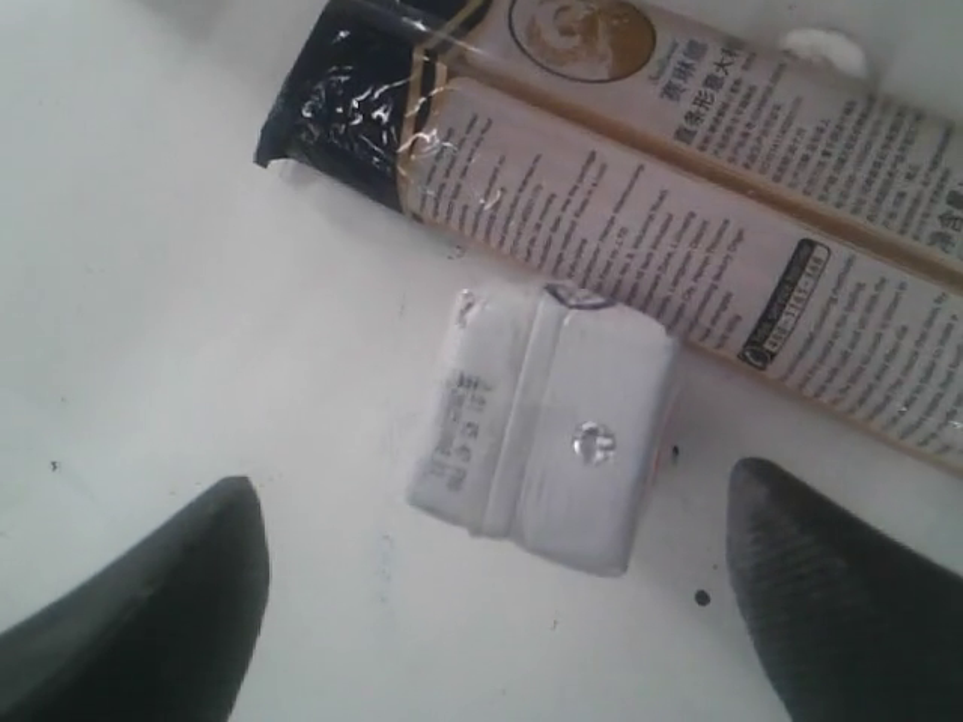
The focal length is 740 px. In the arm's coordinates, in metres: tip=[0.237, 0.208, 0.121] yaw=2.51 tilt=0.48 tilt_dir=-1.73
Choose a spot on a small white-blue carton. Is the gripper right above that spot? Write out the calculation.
Small white-blue carton: at (543, 427)
Spot straight below the gripper: (502, 523)
Offset right in the image ≈ 0.007 m
Offset up in the image ≈ 0.018 m
Image right, in the arm's axes = (cos(yaw), sin(yaw)) = (cos(2.51), sin(2.51)) = (-0.807, 0.590)
Image up, in the arm's axes = (-sin(yaw), cos(yaw)) = (-0.590, -0.807)
Move = offset right × image right + offset up × image up = 0.007 × (-0.807, 0.590) + 0.018 × (-0.590, -0.807) = (-0.016, -0.010) m
New position = tip + move = (0.237, 0.208) + (-0.016, -0.010) = (0.221, 0.198) m
Length of the move = √((-0.016)² + (-0.010)²) = 0.019 m
Lined up (within 0.02 m)? 0.019 < 0.02, so yes
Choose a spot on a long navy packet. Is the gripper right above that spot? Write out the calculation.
Long navy packet: at (677, 227)
Spot straight below the gripper: (502, 523)
Offset right in the image ≈ 0.034 m
Offset up in the image ≈ 0.067 m
Image right, in the arm's axes = (cos(yaw), sin(yaw)) = (cos(2.51), sin(2.51)) = (-0.807, 0.590)
Image up, in the arm's axes = (-sin(yaw), cos(yaw)) = (-0.590, -0.807)
Move = offset right × image right + offset up × image up = 0.034 × (-0.807, 0.590) + 0.067 × (-0.590, -0.807) = (-0.067, -0.034) m
New position = tip + move = (0.237, 0.208) + (-0.067, -0.034) = (0.170, 0.174) m
Length of the move = √((-0.067)² + (-0.034)²) = 0.075 m
Lined up (within 0.02 m)? 0.075 ≥ 0.02, so no
